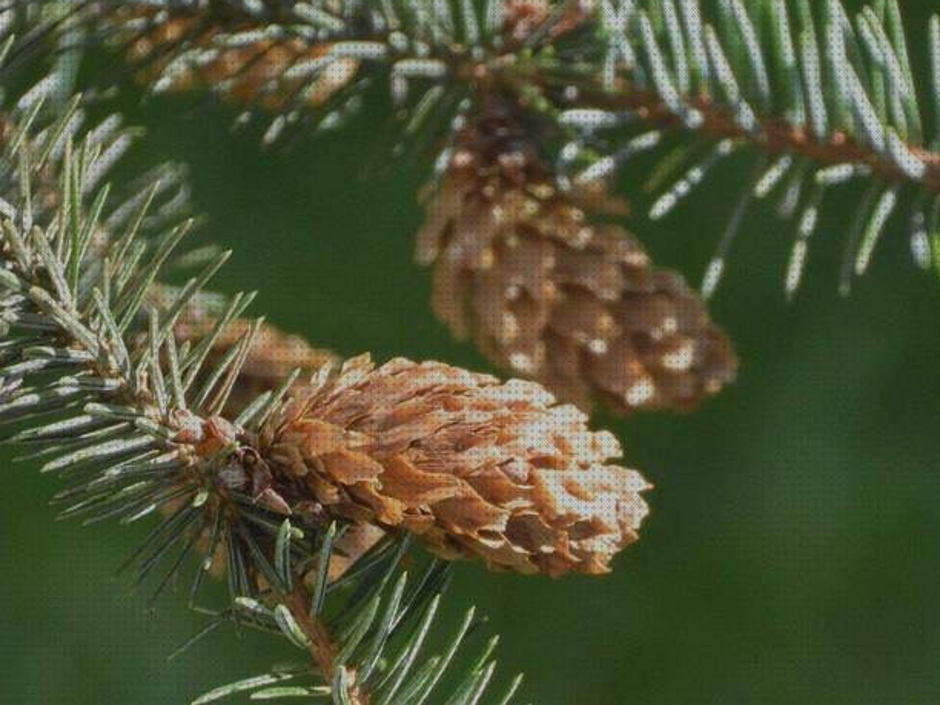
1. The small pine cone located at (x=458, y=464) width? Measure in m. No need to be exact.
0.03 metres
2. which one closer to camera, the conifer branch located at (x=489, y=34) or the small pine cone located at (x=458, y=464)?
The small pine cone
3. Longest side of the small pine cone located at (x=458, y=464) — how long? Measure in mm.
57 millimetres
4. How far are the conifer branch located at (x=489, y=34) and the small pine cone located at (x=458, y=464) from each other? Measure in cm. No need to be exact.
11 centimetres
